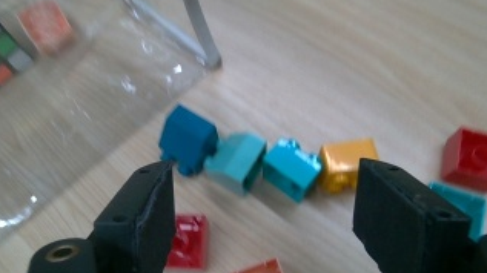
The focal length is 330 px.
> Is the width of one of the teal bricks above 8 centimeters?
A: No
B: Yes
A
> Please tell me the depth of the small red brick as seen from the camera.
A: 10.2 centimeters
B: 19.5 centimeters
B
